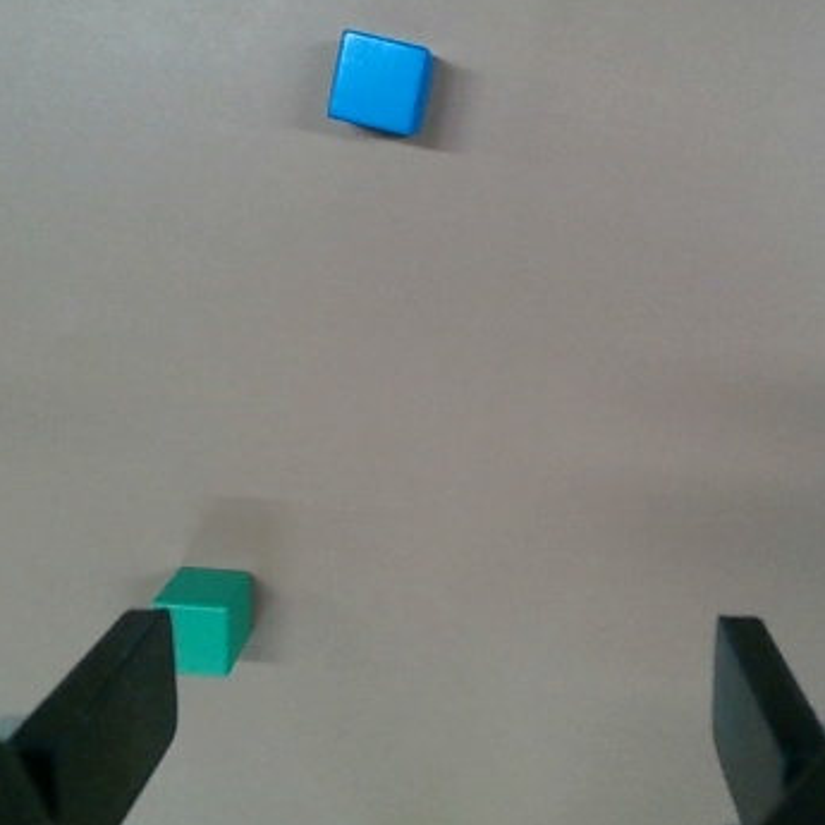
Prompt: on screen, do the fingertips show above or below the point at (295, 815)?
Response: Above.

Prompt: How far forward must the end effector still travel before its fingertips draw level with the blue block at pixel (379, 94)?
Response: 37.4 centimetres.

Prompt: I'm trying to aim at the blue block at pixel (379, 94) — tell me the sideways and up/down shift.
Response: Left by 6.2 centimetres / up by 13.4 centimetres.

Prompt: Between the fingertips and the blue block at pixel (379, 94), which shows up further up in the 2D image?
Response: The blue block at pixel (379, 94).

